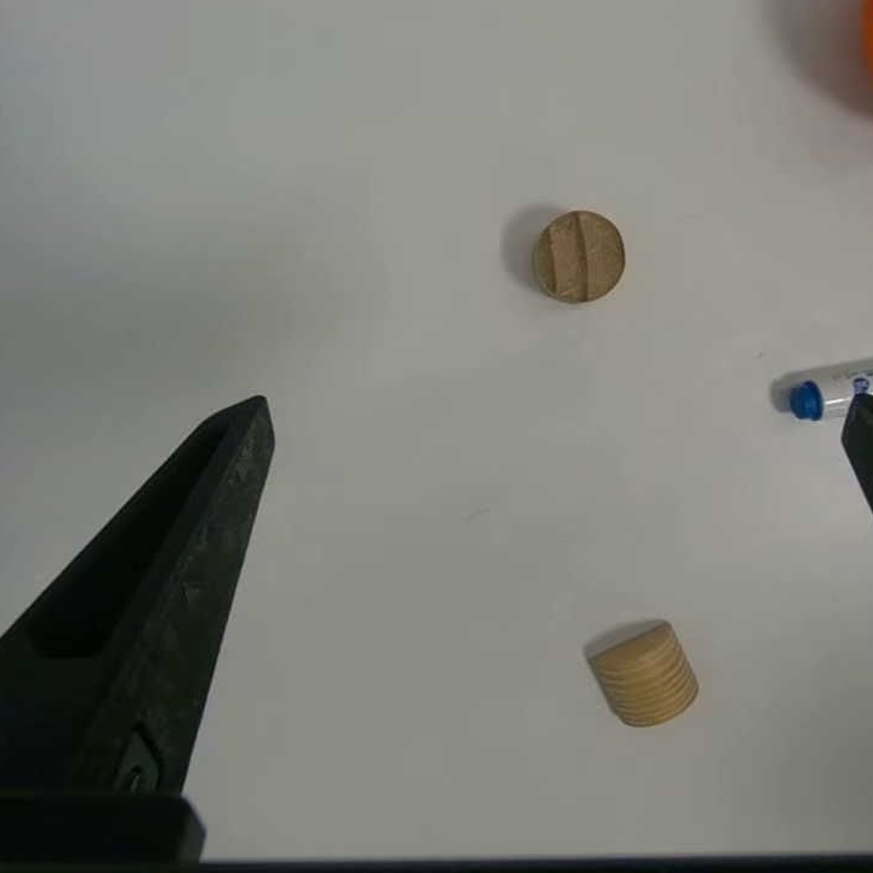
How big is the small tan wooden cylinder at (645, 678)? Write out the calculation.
Actual span: about 3.6 cm
Opposite edges: (627, 640), (667, 721)
Apparent span = sqrt((667 - 627)^2 + (721 - 640)^2) = 90 px
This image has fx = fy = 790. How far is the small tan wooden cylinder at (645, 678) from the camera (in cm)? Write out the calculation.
Depth = focal length * actual span / apparent span = 790 * 3.6 / 90 = 31.6 cm
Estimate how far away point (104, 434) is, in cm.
30.4
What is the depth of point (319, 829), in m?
0.33
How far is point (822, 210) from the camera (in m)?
0.30
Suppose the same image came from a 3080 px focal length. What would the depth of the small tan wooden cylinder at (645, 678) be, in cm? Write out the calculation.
Depth = focal length * actual span / apparent span = 3080 * 3.6 / 90 = 123.2 cm
